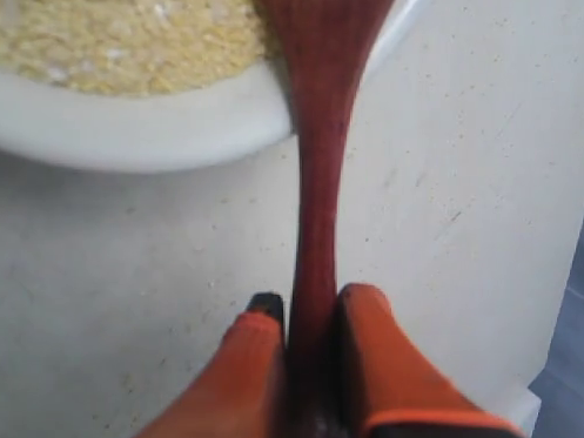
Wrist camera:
**Find any grain and give the pixel.**
(87, 5)

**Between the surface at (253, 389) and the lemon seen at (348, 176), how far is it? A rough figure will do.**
This photo doesn't show any lemon.

**At what distance from the camera does the bowl seen at (169, 139) appear? A rough figure will do.**
10 centimetres

**Locate a wooden spoon and estimate the distance from the camera (cm).**
(321, 99), 11 centimetres

